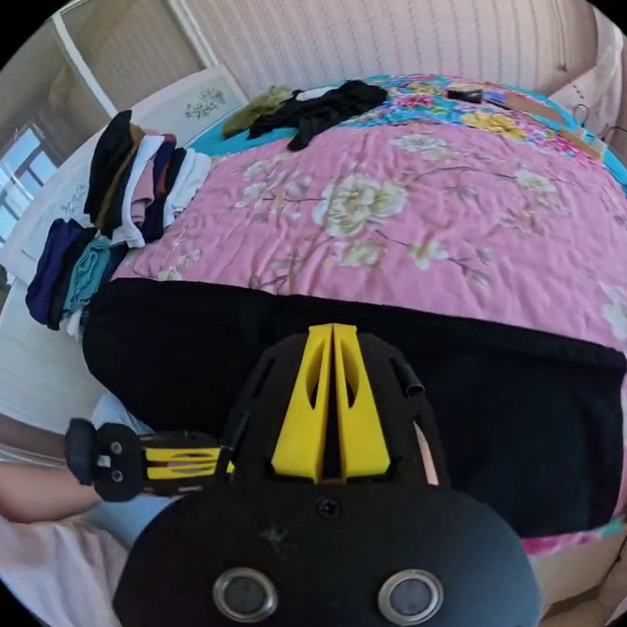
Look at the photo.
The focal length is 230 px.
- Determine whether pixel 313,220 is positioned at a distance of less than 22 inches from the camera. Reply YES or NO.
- YES
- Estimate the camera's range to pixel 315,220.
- 424 millimeters
